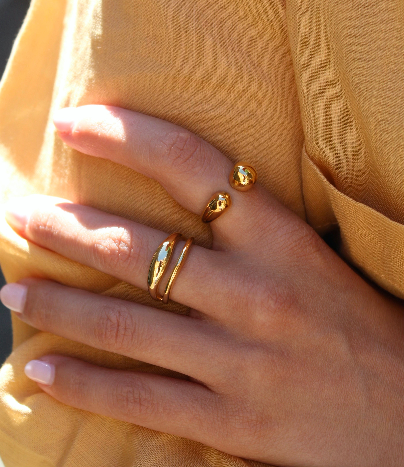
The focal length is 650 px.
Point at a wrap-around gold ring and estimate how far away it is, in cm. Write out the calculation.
Pixel: (163, 265)
Edges: (153, 297), (179, 233)
Apparent size = √((179 - 153)² + (297 - 233)²) = 69 px
Actual size ≈ 2.0 cm
Distance from the camera = focal length × actual size / apparent size = 650 × 2.0 / 69 = 18.8 cm
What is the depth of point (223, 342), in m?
0.188
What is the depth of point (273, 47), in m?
0.190
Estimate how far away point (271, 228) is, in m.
0.191
